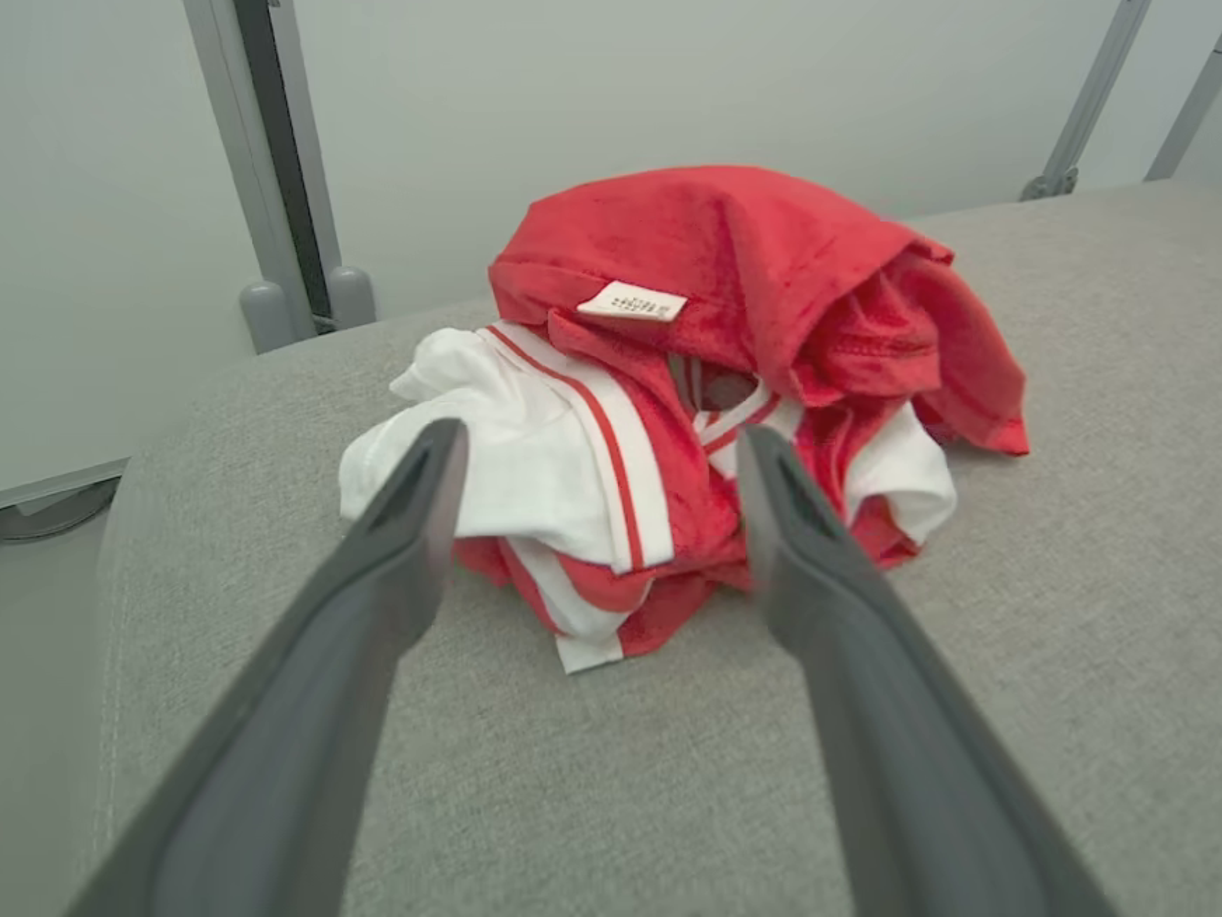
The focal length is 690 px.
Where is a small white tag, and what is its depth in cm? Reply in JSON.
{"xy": [627, 302], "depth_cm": 21.4}
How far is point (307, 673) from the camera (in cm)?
6.6
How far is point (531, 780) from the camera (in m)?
0.200
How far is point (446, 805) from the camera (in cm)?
19.6
